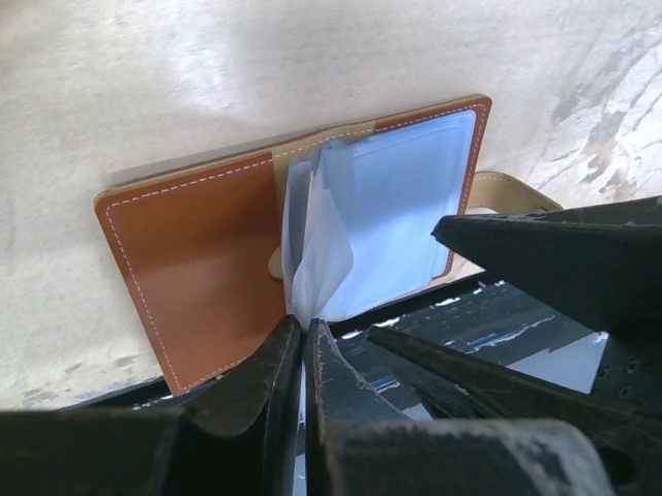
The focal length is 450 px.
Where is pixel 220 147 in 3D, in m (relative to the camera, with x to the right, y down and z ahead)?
(-0.037, -0.034, 0.151)

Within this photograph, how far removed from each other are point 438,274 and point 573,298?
3.13 inches

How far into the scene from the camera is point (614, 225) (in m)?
0.135

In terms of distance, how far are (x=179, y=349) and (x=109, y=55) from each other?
4.69 inches

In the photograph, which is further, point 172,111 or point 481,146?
point 481,146

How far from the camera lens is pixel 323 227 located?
159 mm

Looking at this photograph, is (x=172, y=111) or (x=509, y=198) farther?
(x=509, y=198)

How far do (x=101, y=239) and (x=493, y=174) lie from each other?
17.8 centimetres

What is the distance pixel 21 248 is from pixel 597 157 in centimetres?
28.7

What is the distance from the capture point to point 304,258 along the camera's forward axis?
0.142 meters

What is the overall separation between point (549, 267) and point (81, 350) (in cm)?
18.4

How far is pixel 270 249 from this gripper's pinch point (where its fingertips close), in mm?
44

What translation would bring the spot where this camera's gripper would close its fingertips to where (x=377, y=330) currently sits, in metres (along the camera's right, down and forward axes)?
(0.024, 0.002, 0.002)

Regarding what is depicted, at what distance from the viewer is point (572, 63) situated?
0.202m

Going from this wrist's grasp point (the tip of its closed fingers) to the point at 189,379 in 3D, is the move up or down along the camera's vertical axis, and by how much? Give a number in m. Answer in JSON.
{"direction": "down", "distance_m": 0.035}

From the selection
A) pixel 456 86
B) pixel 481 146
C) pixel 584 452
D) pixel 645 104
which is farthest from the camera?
pixel 645 104

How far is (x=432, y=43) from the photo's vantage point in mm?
163

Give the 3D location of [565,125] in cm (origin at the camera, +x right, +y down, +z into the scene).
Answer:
(12.0, -6.3, 22.8)

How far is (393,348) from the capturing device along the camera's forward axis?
14.1 centimetres

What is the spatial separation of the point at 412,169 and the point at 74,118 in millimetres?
121

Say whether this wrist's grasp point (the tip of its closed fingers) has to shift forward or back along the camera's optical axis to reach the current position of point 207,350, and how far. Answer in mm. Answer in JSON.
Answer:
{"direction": "forward", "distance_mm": 50}

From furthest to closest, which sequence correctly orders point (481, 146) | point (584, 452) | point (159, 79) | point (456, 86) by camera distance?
point (481, 146), point (456, 86), point (159, 79), point (584, 452)

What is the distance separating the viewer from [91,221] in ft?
0.481

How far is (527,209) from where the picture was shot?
21.9 cm

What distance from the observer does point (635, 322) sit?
157 millimetres

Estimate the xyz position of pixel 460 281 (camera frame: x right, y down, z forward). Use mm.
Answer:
(81, 21, 277)
